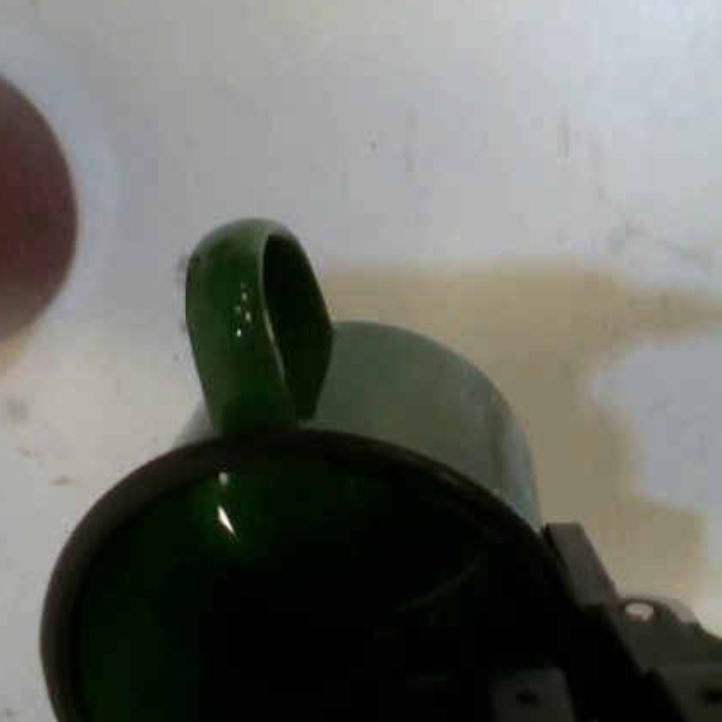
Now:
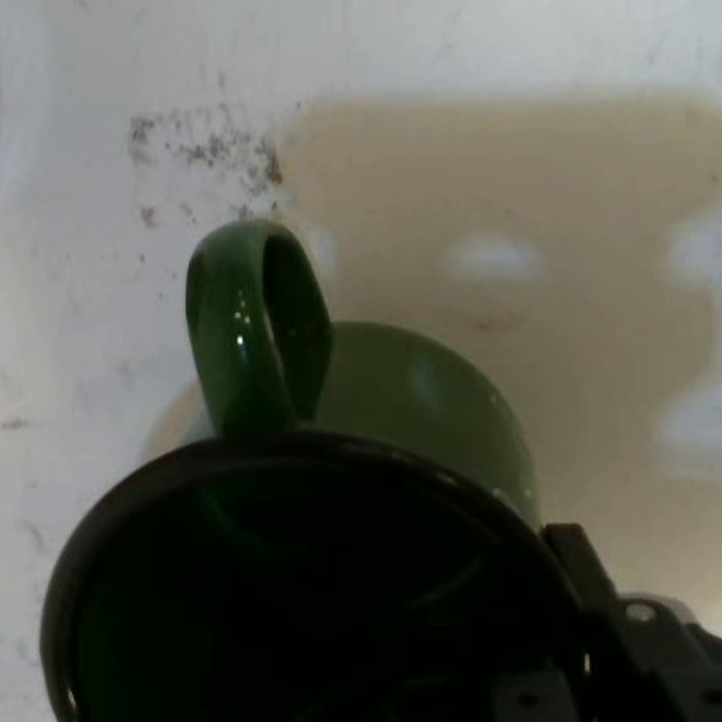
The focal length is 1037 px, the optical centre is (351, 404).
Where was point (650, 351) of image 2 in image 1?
[558, 451]
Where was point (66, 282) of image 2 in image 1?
[115, 372]
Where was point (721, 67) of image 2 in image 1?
[610, 246]
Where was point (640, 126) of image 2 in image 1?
[552, 284]
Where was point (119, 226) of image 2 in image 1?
[161, 331]
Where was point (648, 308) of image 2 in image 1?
[557, 418]
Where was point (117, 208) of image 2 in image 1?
[161, 319]
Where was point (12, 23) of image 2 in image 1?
[97, 180]
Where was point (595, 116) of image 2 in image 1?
[520, 274]
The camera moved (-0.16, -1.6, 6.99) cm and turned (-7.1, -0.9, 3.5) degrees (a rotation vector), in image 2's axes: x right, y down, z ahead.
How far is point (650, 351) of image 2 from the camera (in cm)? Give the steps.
Match in image 1: (558, 451)
Lens distortion: small
Without the rotation = (558, 451) rotated by (7.1, 0.9, -3.5) degrees = (574, 309)
Shift in x = 574 − 650 = -76 px
Pixels from centre = 574 − 351 = 223 px
Depth = (focal length × move right − pixels from centre × move ahead) ÷ shift = (1037 × (-0.16) − 223 × 6.99) ÷ (-76) = (-165.92 − 1558.77) ÷ (-76) = -1724.69 ÷ (-76) = 22.7 cm
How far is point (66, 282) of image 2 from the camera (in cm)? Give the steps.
Match in image 1: (115, 372)
Lens distortion: small
Without the rotation = (115, 372) rotated by (7.1, 0.9, -3.5) degrees = (124, 257)
Shift in x = 124 − 66 = 58 px
Pixels from centre = 124 − 351 = -227 px
Depth = (focal length × move right − pixels from centre × move ahead) ÷ shift = (1037 × (-0.16) − (-227) × 6.99) ÷ 58 = (-165.92 − (-1586.73)) ÷ 58 = 1420.81 ÷ 58 = 24.5 cm
